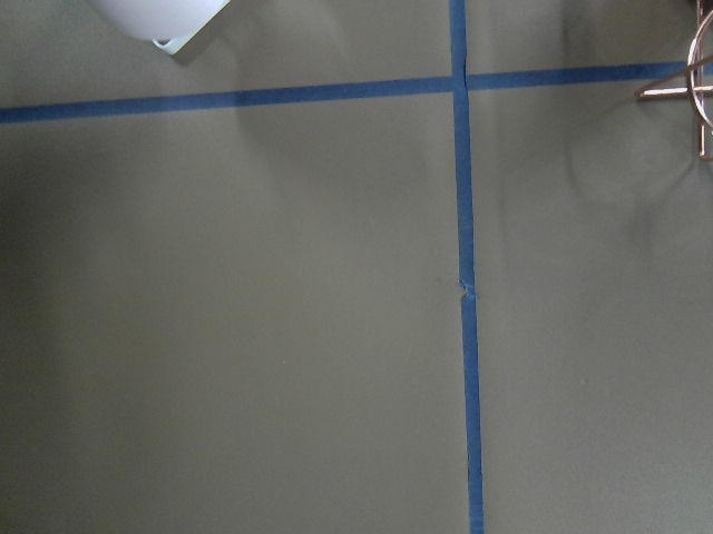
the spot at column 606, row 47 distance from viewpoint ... 33 centimetres.
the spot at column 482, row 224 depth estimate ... 34 centimetres.
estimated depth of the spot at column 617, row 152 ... 33 centimetres.
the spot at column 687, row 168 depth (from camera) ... 33 centimetres.
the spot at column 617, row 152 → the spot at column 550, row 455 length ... 21 centimetres.
